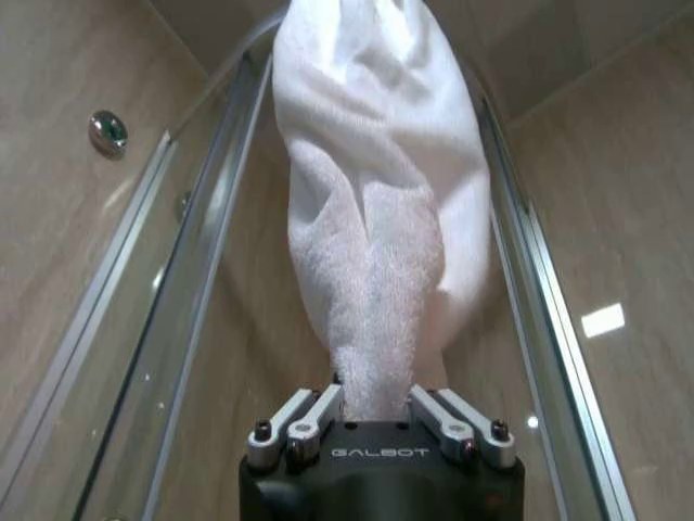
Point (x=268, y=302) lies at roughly 128 cm from the camera.
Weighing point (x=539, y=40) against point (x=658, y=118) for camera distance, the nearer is point (x=658, y=118).
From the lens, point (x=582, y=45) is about 120 cm away.
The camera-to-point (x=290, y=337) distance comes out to 131 cm.
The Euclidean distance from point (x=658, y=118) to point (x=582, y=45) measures 33 cm.
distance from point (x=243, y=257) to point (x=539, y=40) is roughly 118 cm
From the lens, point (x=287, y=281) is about 139 cm away.
